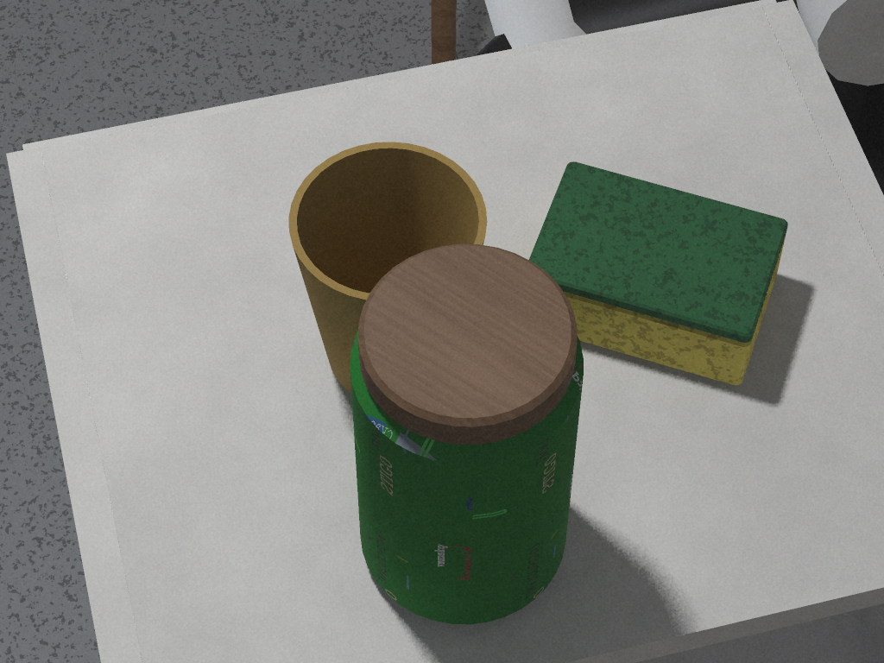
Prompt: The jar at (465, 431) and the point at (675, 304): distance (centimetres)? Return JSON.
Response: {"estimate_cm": 17.4}

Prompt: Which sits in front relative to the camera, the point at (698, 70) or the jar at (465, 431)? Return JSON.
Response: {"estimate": "jar at (465, 431)"}

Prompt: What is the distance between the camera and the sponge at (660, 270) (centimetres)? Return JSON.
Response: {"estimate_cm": 83.8}

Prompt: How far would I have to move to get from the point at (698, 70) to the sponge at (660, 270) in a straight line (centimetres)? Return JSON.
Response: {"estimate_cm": 14.1}

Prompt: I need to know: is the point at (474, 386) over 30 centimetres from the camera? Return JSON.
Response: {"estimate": true}

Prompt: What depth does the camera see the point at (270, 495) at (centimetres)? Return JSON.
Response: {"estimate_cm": 82.6}

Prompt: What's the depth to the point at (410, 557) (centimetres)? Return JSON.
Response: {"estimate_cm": 75.7}

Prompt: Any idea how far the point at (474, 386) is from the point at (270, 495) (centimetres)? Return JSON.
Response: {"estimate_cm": 16.6}

